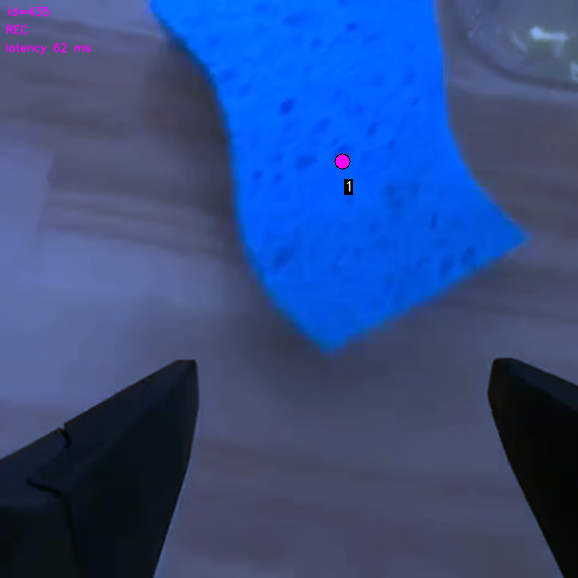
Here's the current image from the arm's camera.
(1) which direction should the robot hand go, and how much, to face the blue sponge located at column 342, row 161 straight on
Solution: 0.0 centimetres left and 3.8 centimetres up
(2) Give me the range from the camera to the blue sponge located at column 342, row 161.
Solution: 14.3 centimetres
